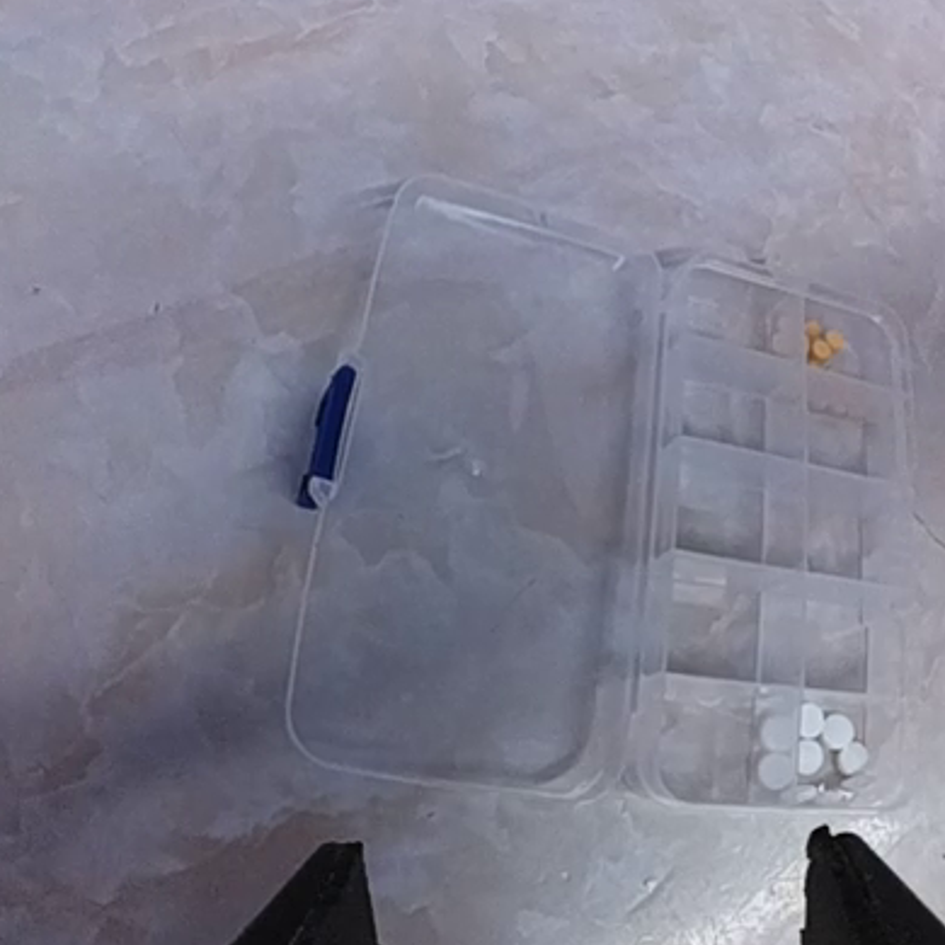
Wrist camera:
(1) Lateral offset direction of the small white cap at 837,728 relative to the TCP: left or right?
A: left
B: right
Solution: B
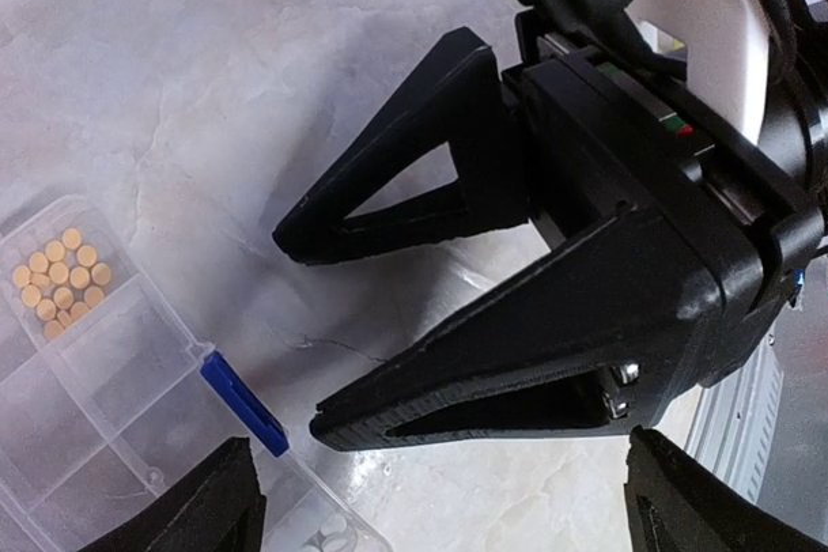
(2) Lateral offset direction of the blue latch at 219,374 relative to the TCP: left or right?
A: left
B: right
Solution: A
